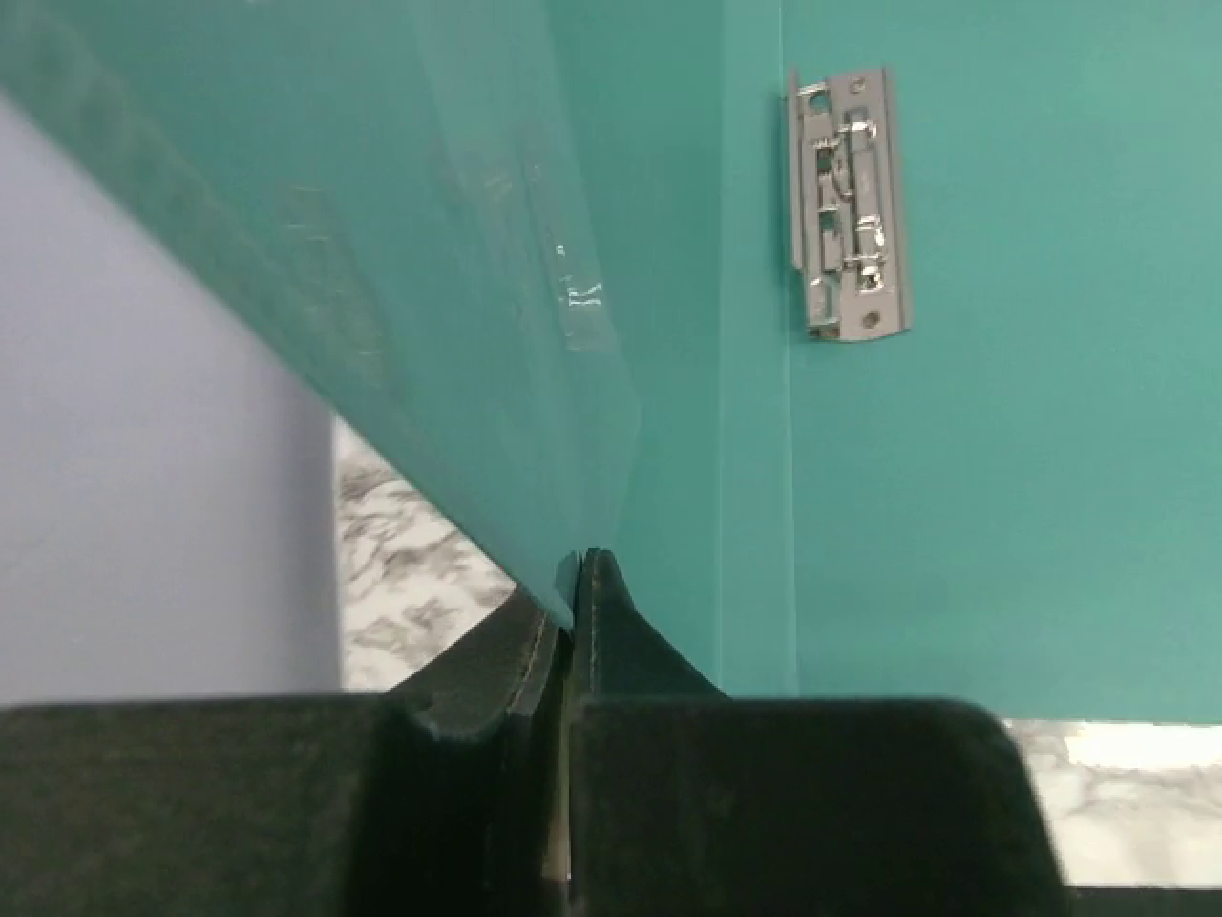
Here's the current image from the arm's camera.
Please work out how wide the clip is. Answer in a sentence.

The width of the clip is 3.0 cm.

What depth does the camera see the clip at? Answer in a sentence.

The depth at the clip is 21.1 cm.

